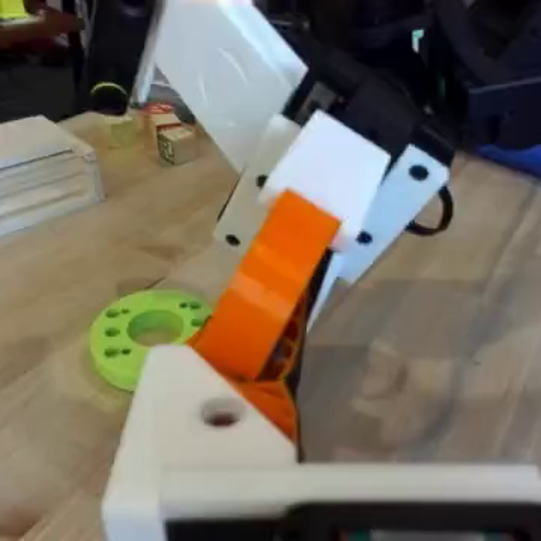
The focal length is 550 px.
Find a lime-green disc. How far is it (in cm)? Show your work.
Position in the image: (158, 316)
Opposite edges: (96, 370), (182, 292)
Size in the image = sqrt((182 - 96)^2 + (370 - 292)^2) = 116 px
Real size: about 8.5 cm
Depth = focal length * real size / size in the image = 550 * 8.5 / 116 = 40.3 cm
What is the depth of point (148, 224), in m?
0.511
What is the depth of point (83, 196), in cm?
52.6
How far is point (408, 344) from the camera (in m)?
0.409
